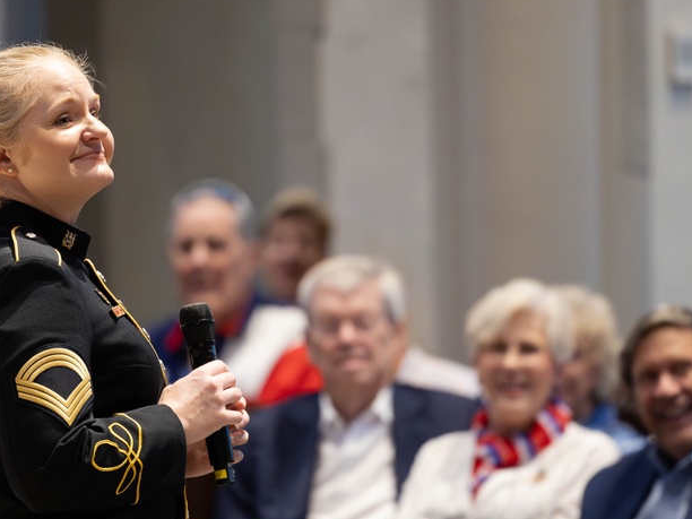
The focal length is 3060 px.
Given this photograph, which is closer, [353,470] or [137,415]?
[137,415]

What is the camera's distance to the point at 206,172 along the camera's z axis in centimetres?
1870

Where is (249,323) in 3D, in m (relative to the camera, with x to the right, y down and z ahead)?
(-0.39, 0.26, 12.34)

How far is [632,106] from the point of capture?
56.0ft

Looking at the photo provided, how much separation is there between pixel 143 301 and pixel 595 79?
368 centimetres

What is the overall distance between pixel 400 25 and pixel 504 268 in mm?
1522

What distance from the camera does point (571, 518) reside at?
9.00m

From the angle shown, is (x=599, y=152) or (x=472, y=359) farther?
(x=599, y=152)

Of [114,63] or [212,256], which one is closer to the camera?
[212,256]

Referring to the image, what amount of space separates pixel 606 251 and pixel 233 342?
471 centimetres

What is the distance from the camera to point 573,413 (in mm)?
11374

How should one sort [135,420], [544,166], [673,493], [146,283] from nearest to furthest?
[135,420]
[673,493]
[544,166]
[146,283]

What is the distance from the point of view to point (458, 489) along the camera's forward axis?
933 centimetres

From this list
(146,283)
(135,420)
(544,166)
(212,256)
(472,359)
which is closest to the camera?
(135,420)

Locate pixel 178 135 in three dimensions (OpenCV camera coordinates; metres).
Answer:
(-1.03, -0.76, 18.81)

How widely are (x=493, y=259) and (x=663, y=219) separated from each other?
1943 millimetres

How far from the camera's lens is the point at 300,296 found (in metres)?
11.2

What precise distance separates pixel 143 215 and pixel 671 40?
3548 millimetres

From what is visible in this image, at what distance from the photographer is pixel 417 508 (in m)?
9.43

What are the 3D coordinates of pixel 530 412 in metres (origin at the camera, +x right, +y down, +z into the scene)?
(0.57, 0.47, 9.49)

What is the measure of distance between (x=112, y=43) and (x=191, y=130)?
2.38 ft

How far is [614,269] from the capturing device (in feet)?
54.7

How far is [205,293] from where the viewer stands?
1232 centimetres
